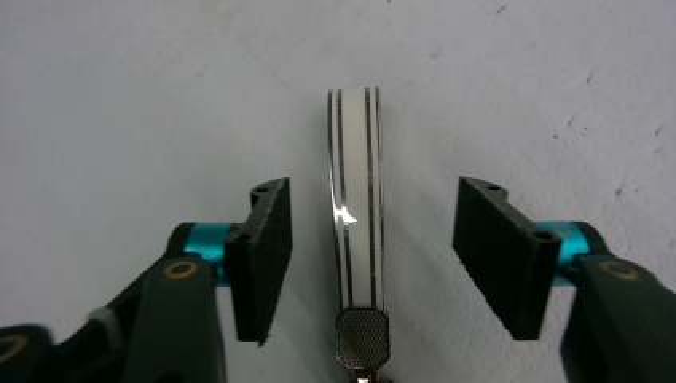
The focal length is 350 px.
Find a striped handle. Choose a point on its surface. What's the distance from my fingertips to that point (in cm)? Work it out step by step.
Where the fingertips would meet: at (365, 211), depth ≈ 11.2 cm
Striped handle: at (356, 198), depth ≈ 11.0 cm
Ahead = object depth - fingertip depth = 11.0 - 11.2 = -0.2 cm
Right of the fingertips ≈ -0.3 cm
Down from the fingertips ≈ -0.4 cm
Distance = √(ahead² + right² + down²) = √((-0.2)² + (-0.3)² + (-0.4)²) = 0.5 cm
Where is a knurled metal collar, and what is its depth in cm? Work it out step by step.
Location: (361, 331)
Edges: (337, 341), (389, 341)
Span in pixels = 389 - 337 = 52 px
True span ≈ 1.6 cm
Distance from the camera = focal length × true span / span in pixels = 350 × 1.6 / 52 = 10.8 cm
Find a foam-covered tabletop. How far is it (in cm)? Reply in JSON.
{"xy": [120, 96], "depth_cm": 14.3}
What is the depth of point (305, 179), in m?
0.127
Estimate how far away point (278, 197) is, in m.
0.089
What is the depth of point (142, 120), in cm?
14.0
